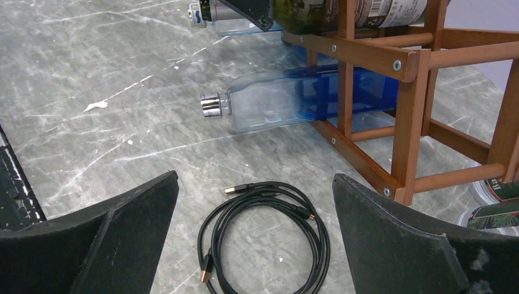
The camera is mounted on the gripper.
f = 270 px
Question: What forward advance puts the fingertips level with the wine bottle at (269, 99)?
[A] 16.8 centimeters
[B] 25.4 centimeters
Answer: A

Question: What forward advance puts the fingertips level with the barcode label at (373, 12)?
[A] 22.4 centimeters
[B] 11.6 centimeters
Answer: A

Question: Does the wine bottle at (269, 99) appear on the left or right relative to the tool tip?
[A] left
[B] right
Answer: B

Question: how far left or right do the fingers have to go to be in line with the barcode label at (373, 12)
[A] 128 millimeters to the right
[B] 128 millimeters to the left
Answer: A

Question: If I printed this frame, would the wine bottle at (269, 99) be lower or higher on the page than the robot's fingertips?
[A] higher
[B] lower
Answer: A

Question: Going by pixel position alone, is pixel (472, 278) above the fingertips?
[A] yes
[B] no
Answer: B

